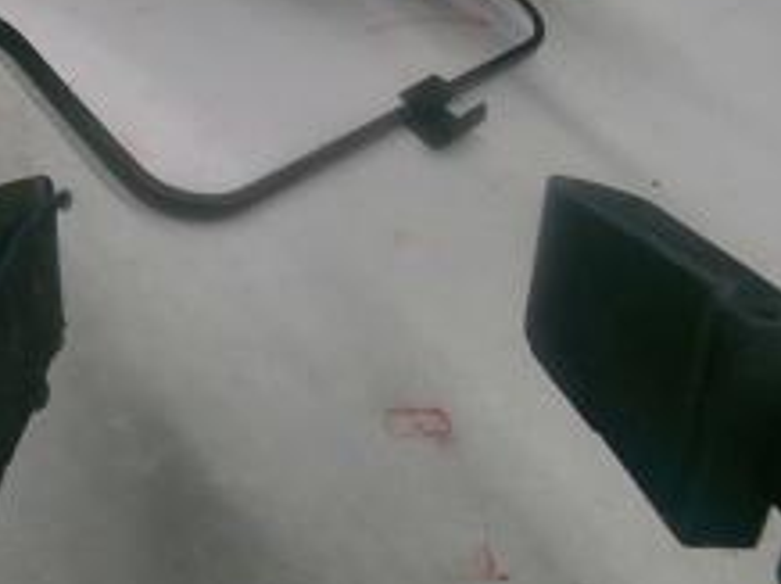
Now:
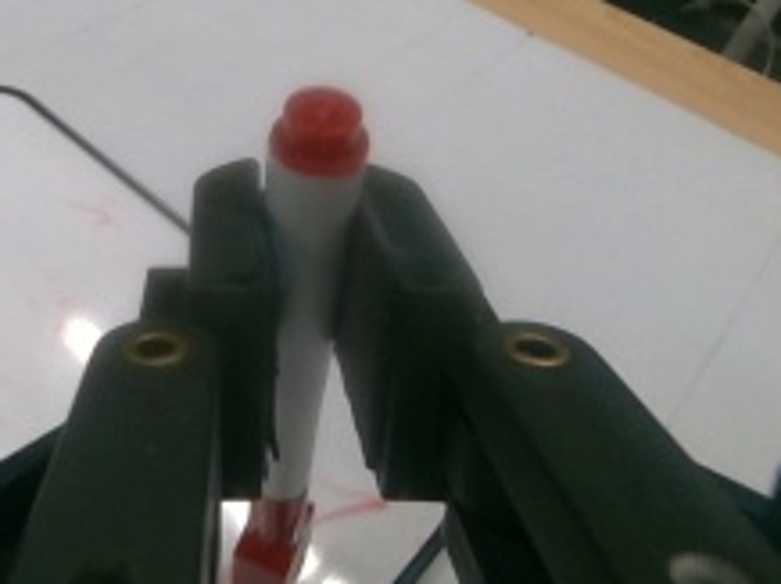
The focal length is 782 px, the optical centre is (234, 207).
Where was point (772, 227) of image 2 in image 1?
out of view
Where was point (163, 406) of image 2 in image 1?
on the gripper
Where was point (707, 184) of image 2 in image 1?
out of view
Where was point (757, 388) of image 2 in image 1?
[744, 47]
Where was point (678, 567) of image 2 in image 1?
on the gripper
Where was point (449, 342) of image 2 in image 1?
on the gripper
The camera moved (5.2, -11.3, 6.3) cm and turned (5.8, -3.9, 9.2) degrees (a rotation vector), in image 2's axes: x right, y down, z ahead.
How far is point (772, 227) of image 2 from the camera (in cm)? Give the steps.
Same point in image 1: out of view, so can't triangulate
Depth by eye ≈ 26.8 cm
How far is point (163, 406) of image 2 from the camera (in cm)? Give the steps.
Same point in image 1: it moves with the camera, so can't triangulate
Depth by eye ≈ 6.4 cm
